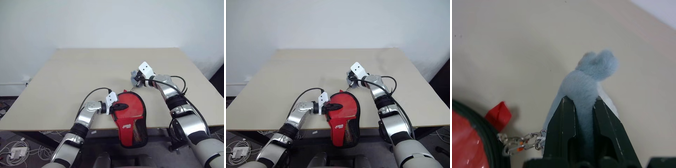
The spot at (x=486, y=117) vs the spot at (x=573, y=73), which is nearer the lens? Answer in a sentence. That would be the spot at (x=573, y=73).
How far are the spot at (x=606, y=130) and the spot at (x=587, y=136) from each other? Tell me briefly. Around 0.012 m, point to point.
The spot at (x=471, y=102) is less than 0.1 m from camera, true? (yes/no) No
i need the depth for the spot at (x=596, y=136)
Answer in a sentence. Its depth is about 0.065 m.
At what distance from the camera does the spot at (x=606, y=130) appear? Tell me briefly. About 0.062 m.
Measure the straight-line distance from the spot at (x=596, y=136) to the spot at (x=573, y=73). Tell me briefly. Roughly 0.040 m in a straight line.
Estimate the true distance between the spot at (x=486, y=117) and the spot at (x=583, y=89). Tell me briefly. Looks like 0.127 m.
